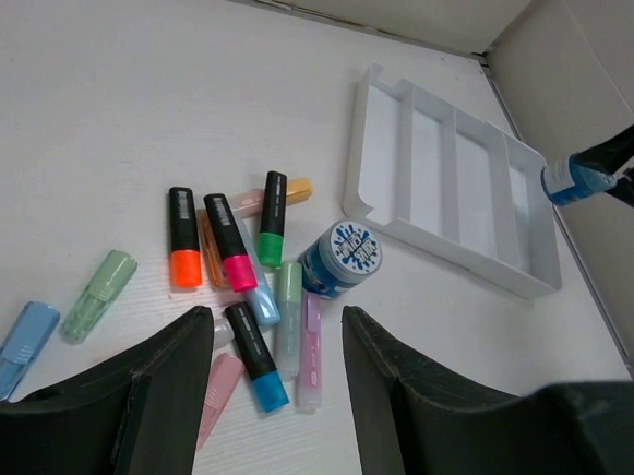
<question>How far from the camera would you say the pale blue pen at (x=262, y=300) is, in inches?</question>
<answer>About 16.2 inches.</answer>
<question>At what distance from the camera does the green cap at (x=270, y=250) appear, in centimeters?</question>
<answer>About 44.0 centimeters.</answer>
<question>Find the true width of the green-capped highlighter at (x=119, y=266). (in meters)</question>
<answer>About 0.024 meters.</answer>
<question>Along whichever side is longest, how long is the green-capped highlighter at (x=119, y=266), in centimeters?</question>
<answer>About 8.6 centimeters.</answer>
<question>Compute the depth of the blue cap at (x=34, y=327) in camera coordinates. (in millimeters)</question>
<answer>About 325 millimeters.</answer>
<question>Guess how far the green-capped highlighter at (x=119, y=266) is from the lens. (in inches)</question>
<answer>About 14.6 inches.</answer>
